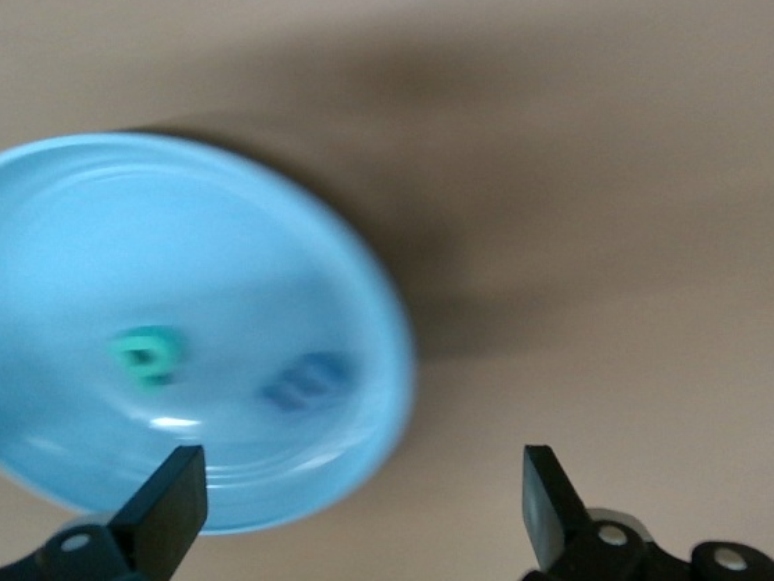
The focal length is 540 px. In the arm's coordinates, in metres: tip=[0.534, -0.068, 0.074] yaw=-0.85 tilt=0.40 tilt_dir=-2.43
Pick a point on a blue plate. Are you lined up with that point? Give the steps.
Blue plate: pixel (35, 263)
Where the gripper would land: (374, 335)
Gap right in the picture ≈ -0.137 m
Gap up in the picture ≈ 0.030 m
Picture right, in the arm's axes = (cos(yaw), sin(yaw)) = (cos(-0.85), sin(-0.85)) = (0.660, -0.751)
Picture up, in the arm's axes = (-sin(yaw), cos(yaw)) = (0.751, 0.660)
Move = gap right × picture right + gap up × picture up = -0.137 × (0.660, -0.751) + 0.030 × (0.751, 0.660) = (-0.068, 0.123) m
Target = tip + move = (0.534, -0.068) + (-0.068, 0.123) = (0.466, 0.055) m
Distance to move = √((-0.068)² + 0.123²) = 0.141 m
Lined up (within 0.02 m)? 0.141 ≥ 0.02, so no
